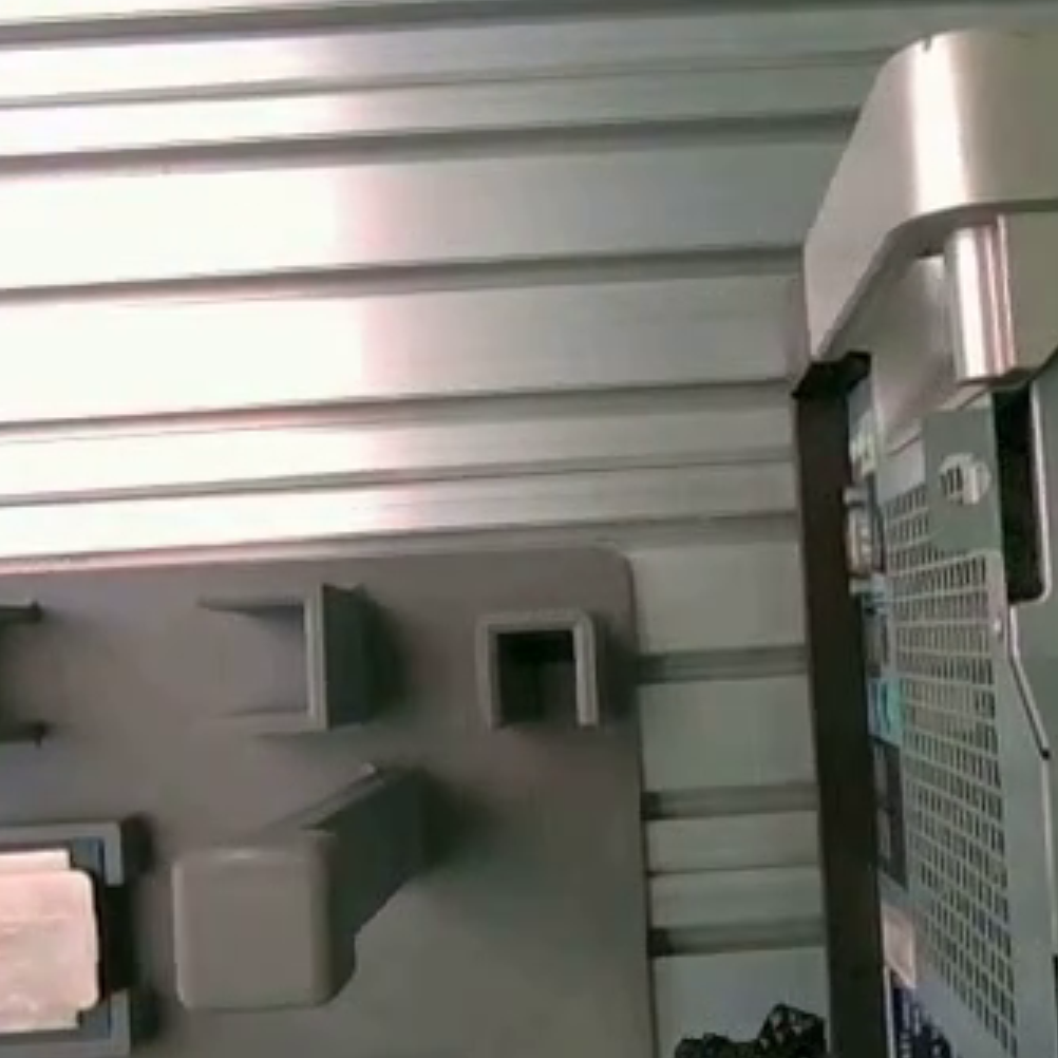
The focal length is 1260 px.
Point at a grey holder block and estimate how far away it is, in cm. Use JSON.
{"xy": [274, 907], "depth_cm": 22.0}
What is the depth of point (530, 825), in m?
0.361
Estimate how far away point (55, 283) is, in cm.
36.8
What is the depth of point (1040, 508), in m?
0.216
